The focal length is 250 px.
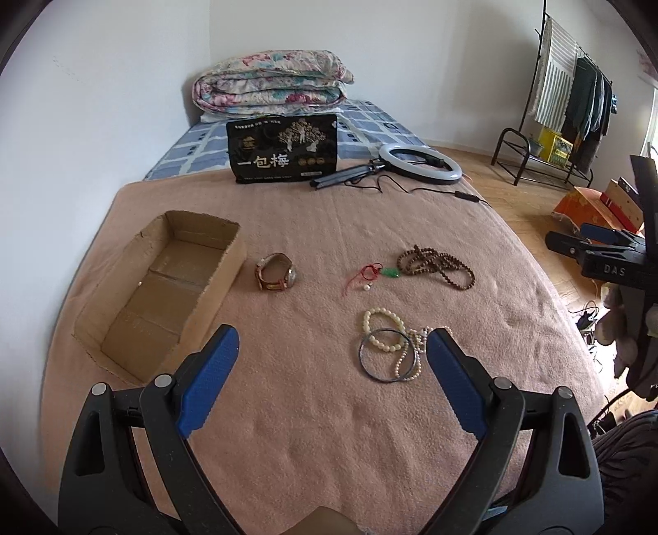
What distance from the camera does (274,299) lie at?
33.2 cm

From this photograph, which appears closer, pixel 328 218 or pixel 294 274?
pixel 294 274

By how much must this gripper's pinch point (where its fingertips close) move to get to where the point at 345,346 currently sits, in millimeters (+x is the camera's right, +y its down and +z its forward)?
(18, 70, 162)

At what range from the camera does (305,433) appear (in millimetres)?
216

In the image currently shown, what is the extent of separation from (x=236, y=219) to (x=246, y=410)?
1.091ft

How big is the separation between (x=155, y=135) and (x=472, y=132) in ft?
7.11

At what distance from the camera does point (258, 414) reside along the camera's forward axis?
22.6 centimetres

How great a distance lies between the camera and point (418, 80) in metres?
1.37

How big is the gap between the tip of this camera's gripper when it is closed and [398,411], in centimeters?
18.6

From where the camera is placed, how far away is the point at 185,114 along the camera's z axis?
875 mm

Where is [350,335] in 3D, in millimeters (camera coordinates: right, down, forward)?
(25, 94, 303)

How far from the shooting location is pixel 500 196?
1304mm

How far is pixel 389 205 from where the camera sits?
507mm

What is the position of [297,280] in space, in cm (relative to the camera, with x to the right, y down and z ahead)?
(-4.6, 3.0, 35.9)

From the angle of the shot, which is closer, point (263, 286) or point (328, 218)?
point (263, 286)

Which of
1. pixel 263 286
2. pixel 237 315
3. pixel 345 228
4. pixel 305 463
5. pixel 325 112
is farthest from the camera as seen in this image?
pixel 325 112

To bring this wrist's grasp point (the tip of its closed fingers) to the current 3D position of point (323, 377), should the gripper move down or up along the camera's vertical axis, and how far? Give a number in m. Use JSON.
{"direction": "down", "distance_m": 0.097}

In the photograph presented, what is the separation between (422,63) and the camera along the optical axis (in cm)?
127.1

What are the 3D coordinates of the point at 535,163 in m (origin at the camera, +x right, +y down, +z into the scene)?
(2.020, -0.941, 1.752)

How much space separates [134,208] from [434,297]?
0.65 m

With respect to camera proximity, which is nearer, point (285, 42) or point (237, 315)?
point (237, 315)

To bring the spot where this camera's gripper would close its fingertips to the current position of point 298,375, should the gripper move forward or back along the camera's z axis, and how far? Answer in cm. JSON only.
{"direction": "forward", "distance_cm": 13.1}

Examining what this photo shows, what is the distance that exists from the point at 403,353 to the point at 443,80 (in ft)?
6.29

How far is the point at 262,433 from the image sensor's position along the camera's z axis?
212mm

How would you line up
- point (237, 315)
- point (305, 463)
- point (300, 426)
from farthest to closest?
1. point (237, 315)
2. point (300, 426)
3. point (305, 463)

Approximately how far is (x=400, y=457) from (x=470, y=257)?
35.3cm

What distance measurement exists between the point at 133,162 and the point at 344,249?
0.68 meters
